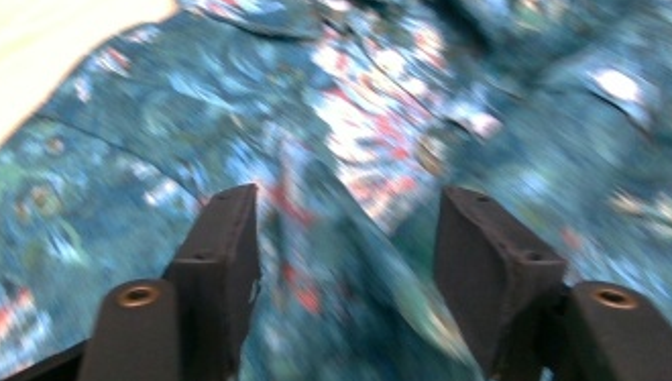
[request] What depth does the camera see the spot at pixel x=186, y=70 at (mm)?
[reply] Around 236 millimeters.
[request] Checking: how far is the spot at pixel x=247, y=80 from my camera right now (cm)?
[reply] Around 23.7 centimeters.
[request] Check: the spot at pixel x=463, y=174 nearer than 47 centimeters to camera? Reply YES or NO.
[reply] YES.
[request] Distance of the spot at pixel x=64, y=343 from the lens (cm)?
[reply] Around 15.5 centimeters.
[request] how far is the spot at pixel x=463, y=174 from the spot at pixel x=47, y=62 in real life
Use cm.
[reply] Around 22.3 centimeters.
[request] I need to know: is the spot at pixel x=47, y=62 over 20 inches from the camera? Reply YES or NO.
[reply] NO.
